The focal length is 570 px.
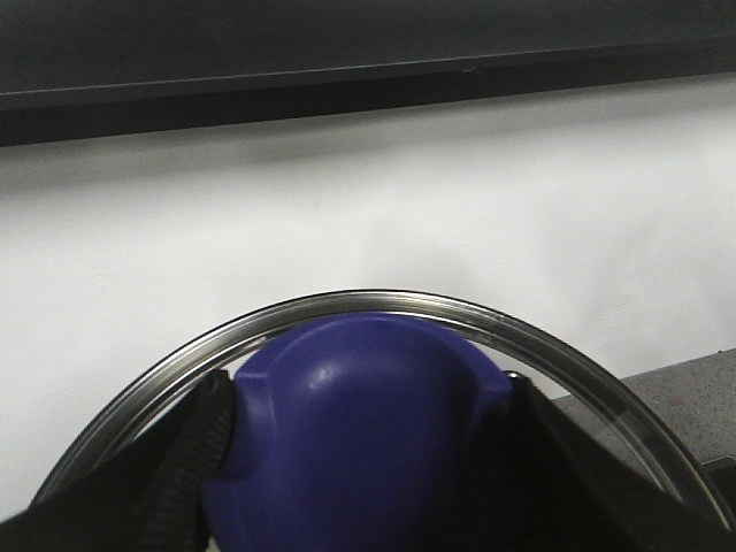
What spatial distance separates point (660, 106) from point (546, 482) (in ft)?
1.23

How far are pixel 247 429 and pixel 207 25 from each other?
198mm

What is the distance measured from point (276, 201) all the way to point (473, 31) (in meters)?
0.15

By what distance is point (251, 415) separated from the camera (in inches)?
3.98

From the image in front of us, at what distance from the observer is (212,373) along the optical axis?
111mm

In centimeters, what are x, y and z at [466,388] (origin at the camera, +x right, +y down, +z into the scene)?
(1.8, 2.6, 10.7)

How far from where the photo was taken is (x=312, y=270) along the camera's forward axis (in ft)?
1.22

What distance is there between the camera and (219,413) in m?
0.10

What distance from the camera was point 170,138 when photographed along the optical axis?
0.995 feet

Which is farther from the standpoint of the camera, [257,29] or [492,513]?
[257,29]

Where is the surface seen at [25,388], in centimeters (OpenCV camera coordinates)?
(-20.9, 8.2, 34.9)

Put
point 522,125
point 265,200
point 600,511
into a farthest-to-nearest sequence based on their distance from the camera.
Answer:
point 522,125
point 265,200
point 600,511

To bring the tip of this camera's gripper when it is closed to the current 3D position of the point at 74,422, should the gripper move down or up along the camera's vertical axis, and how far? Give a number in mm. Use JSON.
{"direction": "down", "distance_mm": 77}

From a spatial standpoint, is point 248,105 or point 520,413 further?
point 248,105

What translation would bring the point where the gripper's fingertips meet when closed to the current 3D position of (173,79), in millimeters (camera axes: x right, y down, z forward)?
(-81, -105, 122)

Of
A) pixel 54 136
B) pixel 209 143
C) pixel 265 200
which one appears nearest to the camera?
pixel 54 136

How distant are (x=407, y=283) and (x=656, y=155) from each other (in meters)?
0.20

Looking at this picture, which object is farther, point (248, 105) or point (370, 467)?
point (248, 105)

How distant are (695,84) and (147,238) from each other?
37.7 centimetres

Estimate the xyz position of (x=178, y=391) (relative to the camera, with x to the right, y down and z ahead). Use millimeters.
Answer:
(-33, 24, 99)

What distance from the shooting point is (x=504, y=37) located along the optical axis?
0.27m

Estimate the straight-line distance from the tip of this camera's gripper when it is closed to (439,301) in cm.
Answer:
7.5

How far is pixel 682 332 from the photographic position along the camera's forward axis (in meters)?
0.54

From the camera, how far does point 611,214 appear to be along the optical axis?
0.43m

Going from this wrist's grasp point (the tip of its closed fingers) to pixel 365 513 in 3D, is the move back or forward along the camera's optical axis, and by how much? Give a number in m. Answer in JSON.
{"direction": "back", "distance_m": 0.018}

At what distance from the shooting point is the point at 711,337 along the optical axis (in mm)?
554
